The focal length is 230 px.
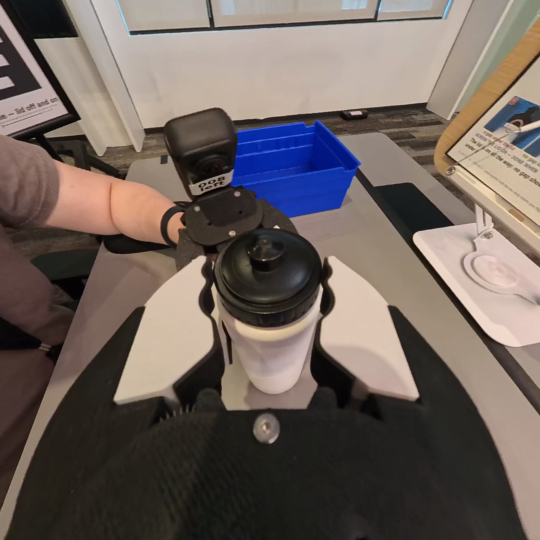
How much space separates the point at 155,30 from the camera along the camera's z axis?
1.960 metres

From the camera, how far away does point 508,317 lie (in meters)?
0.327

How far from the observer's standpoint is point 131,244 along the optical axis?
1.368 ft

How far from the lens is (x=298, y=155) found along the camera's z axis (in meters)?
0.572

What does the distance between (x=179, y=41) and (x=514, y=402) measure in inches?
118.10

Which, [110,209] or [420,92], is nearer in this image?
[110,209]

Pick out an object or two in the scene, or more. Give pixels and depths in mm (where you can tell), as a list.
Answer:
- blue plastic bin [292, 169]
- table [365, 233]: 443 mm
- lid [263, 295]: 119 mm

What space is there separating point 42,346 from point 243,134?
0.517 metres

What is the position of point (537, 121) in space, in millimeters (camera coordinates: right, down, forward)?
(288, -160, 244)

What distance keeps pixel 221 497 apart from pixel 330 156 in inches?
21.90

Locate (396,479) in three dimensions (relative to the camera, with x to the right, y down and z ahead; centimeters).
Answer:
(2.4, 4.0, 4.3)

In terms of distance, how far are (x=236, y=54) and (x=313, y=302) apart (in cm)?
290.1

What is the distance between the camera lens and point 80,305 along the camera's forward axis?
36.4cm

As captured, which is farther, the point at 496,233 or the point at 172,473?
the point at 496,233

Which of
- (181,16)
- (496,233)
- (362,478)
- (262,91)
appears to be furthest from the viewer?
(262,91)

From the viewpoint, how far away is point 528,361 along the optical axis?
0.294 meters

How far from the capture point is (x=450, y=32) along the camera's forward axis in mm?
2304

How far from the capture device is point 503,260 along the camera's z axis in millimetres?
378
